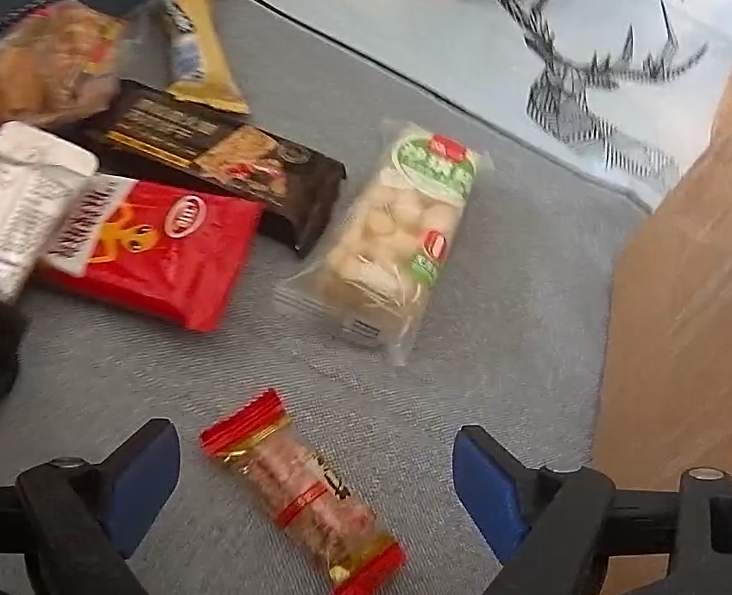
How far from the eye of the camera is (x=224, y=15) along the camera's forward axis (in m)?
0.340

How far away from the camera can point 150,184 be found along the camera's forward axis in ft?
0.778

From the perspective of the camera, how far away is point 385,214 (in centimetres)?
24.8

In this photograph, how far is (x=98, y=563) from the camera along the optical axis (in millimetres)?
66

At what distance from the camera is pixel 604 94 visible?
435mm

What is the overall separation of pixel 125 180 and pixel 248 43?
137 mm

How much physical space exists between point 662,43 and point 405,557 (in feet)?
1.449

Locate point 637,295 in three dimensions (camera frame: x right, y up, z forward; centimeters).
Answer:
(12.0, 0.0, 26.8)

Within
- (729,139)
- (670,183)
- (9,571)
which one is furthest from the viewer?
(670,183)

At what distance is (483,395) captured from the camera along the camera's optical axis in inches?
9.47

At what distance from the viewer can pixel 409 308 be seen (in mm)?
225

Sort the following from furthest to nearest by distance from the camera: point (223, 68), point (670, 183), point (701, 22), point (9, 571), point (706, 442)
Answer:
point (701, 22)
point (670, 183)
point (223, 68)
point (706, 442)
point (9, 571)

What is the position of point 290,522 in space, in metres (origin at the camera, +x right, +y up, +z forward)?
(-0.021, -0.065, 0.178)

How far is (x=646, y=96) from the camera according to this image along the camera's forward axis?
0.446 meters

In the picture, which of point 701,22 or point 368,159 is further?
point 701,22

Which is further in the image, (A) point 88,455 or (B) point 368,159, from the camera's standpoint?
(B) point 368,159

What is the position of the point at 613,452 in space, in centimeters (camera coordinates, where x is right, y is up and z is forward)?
(9.1, -5.6, 21.9)

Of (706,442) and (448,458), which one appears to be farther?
(448,458)

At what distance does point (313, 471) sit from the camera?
184 mm

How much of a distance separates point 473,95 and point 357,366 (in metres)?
0.217

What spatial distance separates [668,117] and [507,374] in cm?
30.7

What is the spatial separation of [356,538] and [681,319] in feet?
0.450

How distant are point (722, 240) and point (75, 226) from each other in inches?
9.22
